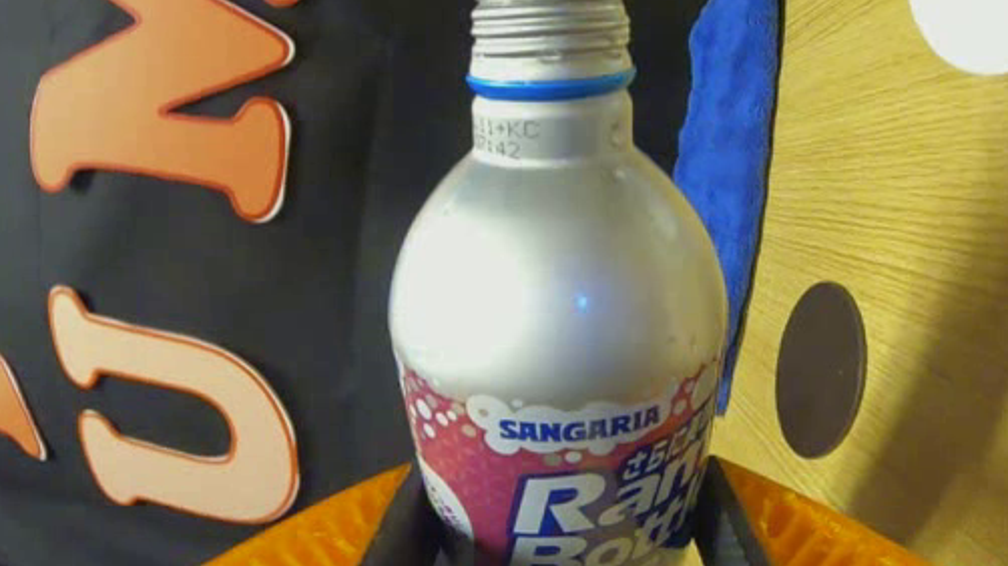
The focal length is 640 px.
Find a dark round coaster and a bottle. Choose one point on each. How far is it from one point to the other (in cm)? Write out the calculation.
Dark round coaster: pixel (826, 334), depth ≈ 28.1 cm
Bottle: pixel (559, 277), depth ≈ 8.8 cm
Difference in the image plane ≈ 14.1 cm
Depth difference = 28.1 - 8.8 = 19.3 cm
Distance = √(difference in the image plane² + depth difference²) = √(14.1² + 19.3²) = 23.9 cm
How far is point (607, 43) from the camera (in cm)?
9.1
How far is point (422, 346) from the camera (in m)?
0.095
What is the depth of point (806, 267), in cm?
31.7
